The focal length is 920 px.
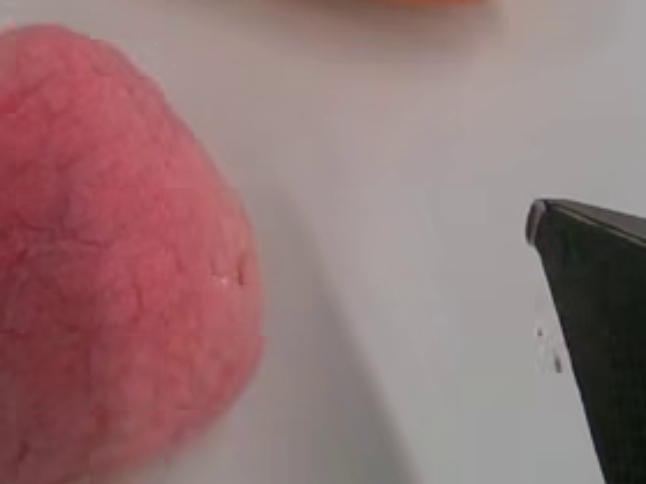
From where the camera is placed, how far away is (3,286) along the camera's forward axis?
0.340 feet

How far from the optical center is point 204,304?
0.375ft

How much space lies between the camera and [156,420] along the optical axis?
0.379 ft

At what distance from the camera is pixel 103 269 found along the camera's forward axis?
10.7 cm

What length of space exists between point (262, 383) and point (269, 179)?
3.7 centimetres

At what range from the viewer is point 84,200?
4.21 inches

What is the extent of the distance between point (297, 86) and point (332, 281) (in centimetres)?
4.0

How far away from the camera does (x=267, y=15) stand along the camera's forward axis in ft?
0.593

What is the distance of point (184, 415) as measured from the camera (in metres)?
0.118

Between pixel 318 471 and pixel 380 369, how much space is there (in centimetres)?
1.9

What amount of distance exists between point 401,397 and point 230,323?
0.133 ft

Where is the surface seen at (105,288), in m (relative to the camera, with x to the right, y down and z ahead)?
(-0.026, 0.005, 0.107)

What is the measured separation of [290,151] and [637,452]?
0.091 metres

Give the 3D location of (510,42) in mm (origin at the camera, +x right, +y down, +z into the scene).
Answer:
(36, -39, 187)

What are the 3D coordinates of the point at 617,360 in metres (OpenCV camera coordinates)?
(0.026, 0.011, 0.093)

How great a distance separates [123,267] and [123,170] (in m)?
0.012

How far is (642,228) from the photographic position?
0.306 ft

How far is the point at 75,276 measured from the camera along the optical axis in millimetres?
106
